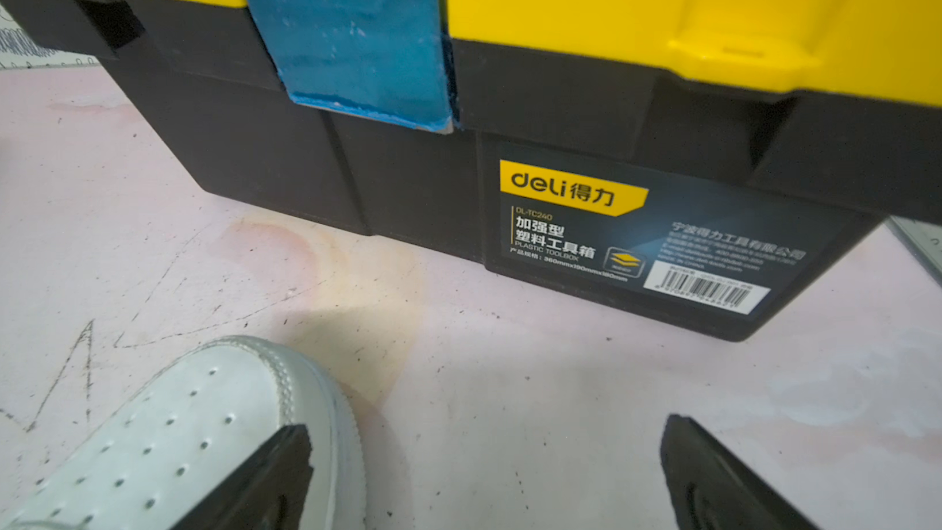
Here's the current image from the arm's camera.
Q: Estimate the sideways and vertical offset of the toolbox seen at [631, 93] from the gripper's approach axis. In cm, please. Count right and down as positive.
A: +3.8, -7.1
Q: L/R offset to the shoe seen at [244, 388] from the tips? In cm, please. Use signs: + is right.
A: -7.8
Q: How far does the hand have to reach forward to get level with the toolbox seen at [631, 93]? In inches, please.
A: 1.7
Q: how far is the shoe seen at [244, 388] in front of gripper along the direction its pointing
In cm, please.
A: 2.7
